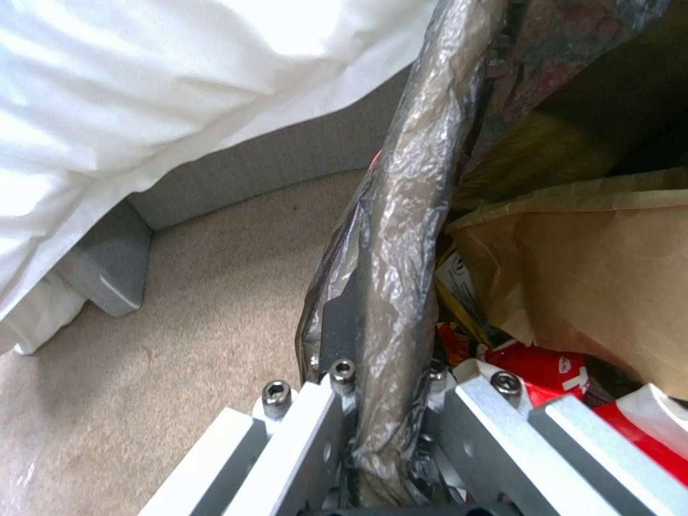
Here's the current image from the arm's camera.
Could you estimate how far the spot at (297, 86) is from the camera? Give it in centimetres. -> Approximately 37 centimetres.
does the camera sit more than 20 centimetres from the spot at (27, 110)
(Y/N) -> Y.
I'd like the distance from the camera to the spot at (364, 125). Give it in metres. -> Approximately 0.59 metres.
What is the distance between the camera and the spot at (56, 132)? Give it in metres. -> Approximately 0.36 metres.
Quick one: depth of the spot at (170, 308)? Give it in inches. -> Approximately 24 inches.
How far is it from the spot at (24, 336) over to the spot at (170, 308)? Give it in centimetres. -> Approximately 25 centimetres.
